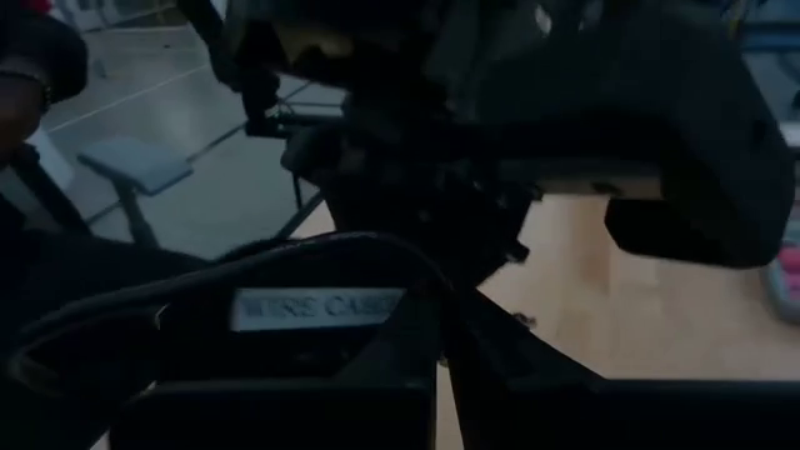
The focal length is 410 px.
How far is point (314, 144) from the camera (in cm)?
18.3
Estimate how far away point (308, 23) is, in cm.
11.3
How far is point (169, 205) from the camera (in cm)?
206.2
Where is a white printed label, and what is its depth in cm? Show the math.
Pixel: (319, 308)
Edges: (316, 288), (316, 328)
Size in pixels = 328 - 288 = 40 px
Real size ≈ 1.1 cm
Distance = focal length · real size / size in pixels = 410 · 1.1 / 40 = 11.3 cm
